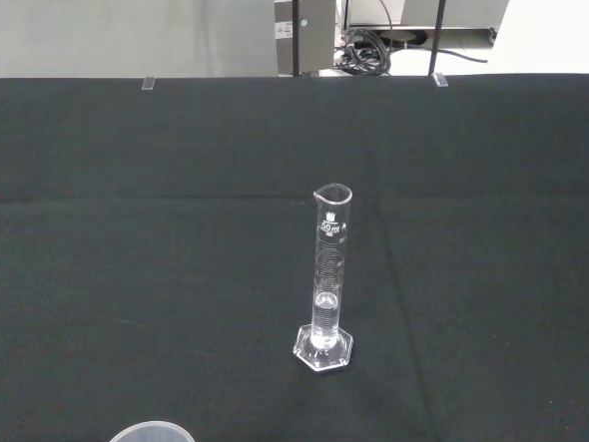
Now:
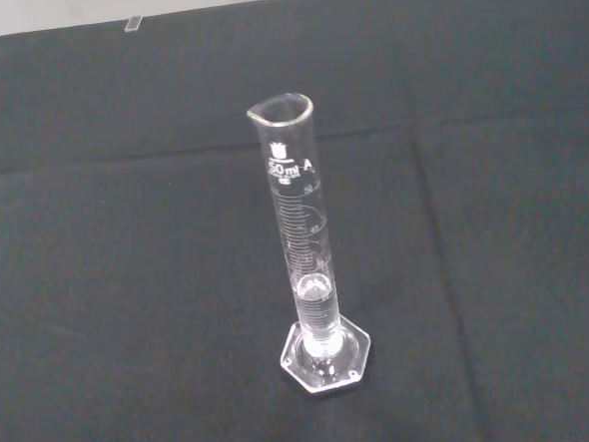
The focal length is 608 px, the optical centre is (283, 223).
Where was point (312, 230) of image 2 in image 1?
[338, 265]
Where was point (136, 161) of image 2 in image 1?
[168, 200]
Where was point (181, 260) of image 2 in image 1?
[213, 278]
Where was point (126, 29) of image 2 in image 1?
[143, 87]
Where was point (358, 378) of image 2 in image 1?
[346, 363]
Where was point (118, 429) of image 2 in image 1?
[183, 389]
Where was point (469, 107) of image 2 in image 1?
[415, 185]
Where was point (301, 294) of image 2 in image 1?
[319, 304]
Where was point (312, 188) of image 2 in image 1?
[343, 239]
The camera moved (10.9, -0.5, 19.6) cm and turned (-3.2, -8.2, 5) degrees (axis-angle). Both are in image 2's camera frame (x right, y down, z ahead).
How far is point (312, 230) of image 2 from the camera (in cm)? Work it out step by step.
Same point in image 1: (338, 265)
Lens distortion: small
Without the rotation = (338, 265) rotated by (3.2, 8.2, -5) degrees = (429, 223)
Parallax in x = 429 - 312 = 117 px
Pixels from centre = 429 - 283 = 146 px
Depth = (focal length * move right - pixels from centre * move ahead) / parallax = (608 * 10.9 - 146 * 19.6) / 117 = (6627.2 - 2861.6) / 117 = 3765.6 / 117 = 32.2 cm
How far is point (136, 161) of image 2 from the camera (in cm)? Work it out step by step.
Same point in image 1: (168, 200)
Lens distortion: small
Without the rotation = (168, 200) rotated by (3.2, 8.2, -5) degrees = (253, 173)
Parallax in x = 253 - 136 = 117 px
Pixels from centre = 253 - 283 = -30 px
Depth = (focal length * move right - pixels from centre * move ahead) / parallax = (608 * 10.9 - (-30) * 19.6) / 117 = (6627.2 - (-588)) / 117 = 7215.2 / 117 = 61.7 cm
